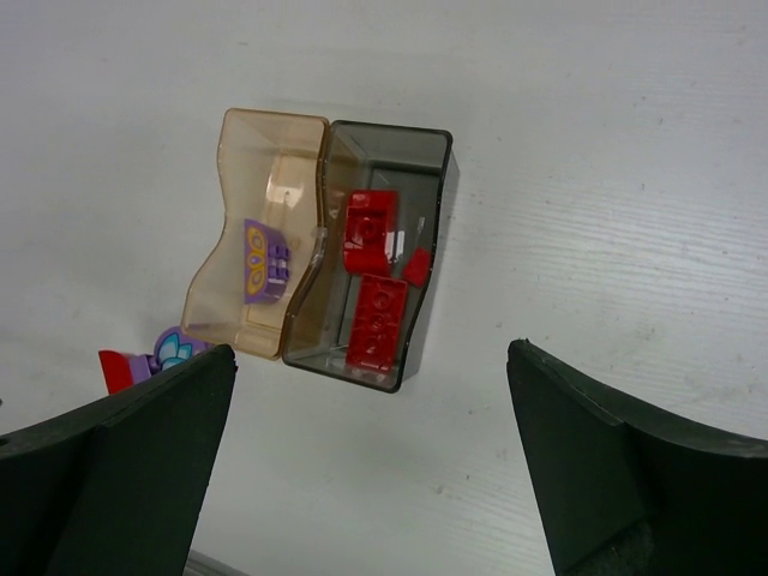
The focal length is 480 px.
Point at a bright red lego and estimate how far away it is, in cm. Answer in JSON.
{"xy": [382, 297], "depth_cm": 32.7}
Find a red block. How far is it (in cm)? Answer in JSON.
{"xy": [417, 269], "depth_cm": 33.2}
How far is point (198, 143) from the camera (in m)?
0.41
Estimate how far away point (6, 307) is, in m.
0.46
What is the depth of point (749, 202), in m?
0.29
